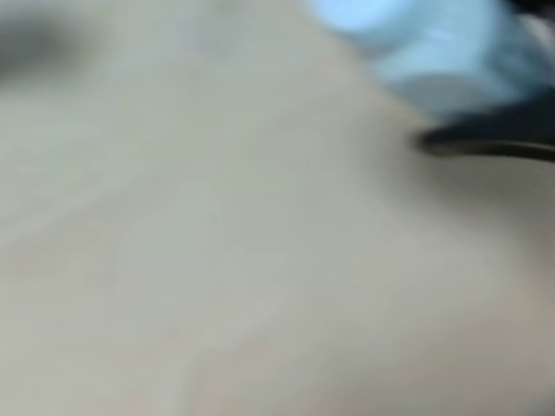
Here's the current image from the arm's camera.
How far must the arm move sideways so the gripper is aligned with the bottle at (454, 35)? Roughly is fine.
That's 4 inches to the right.
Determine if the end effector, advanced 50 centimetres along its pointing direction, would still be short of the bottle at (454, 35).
No
